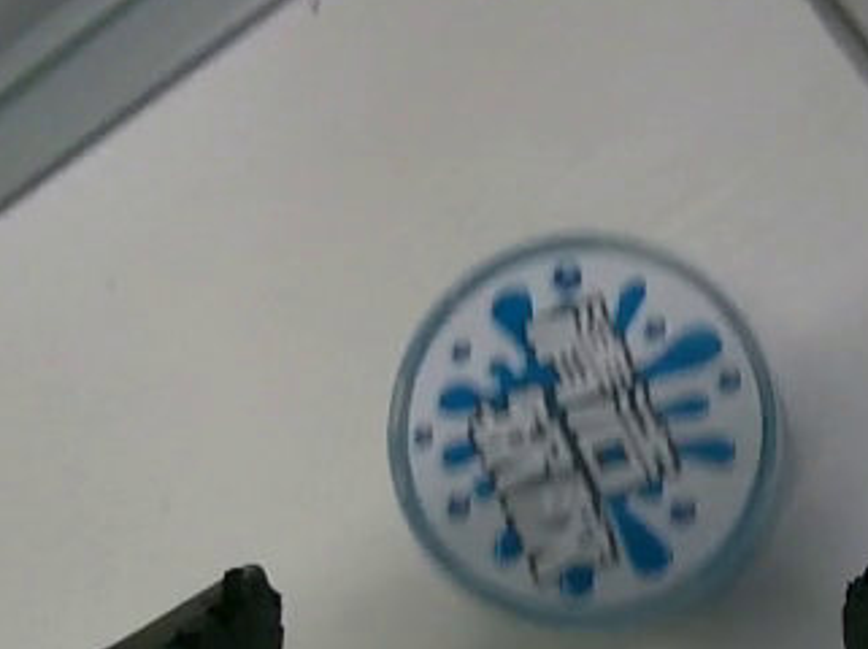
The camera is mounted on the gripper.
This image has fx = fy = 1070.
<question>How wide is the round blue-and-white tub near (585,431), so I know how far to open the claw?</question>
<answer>6.4 cm</answer>
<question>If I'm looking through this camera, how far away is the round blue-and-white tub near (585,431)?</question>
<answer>16.8 cm</answer>
